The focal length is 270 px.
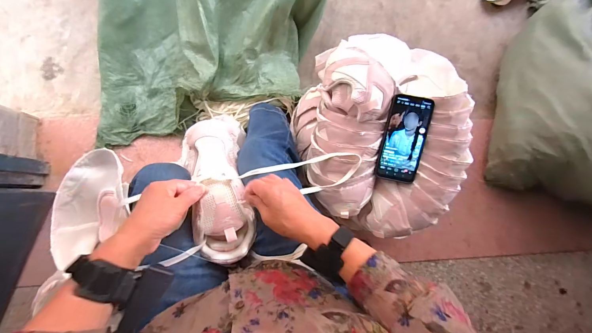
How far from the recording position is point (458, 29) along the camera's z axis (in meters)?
1.073

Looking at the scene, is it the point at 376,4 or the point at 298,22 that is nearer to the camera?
the point at 298,22

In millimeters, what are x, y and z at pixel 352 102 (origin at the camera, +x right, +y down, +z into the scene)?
(104, -118, 497)

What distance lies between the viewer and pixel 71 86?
0.879 m

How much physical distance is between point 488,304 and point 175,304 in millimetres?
1055

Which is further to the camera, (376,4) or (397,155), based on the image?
(376,4)

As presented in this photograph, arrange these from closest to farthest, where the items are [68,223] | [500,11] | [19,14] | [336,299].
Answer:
1. [336,299]
2. [68,223]
3. [19,14]
4. [500,11]

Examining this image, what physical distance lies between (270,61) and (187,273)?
64.9cm

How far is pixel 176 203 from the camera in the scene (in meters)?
0.351

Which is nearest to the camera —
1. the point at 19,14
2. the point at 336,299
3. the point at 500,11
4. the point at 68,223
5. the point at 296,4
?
the point at 336,299

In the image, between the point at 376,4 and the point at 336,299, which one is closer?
the point at 336,299

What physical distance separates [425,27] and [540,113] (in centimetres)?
50.8

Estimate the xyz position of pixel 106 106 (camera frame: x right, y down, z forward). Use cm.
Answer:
(-57.1, -17.9, 81.1)

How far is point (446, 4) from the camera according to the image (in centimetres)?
114.2

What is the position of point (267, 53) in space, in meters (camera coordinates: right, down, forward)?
(-0.087, -0.347, 0.832)

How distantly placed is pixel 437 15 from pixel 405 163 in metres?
0.957

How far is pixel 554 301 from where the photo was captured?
1.021 metres

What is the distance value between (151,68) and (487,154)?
119.4 centimetres

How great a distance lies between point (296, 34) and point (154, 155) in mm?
600

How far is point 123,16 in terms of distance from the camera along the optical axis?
76.1 cm

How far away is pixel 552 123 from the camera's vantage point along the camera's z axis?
83.4 cm

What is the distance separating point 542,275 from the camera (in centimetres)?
102.7

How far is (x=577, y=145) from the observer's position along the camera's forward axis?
0.787m
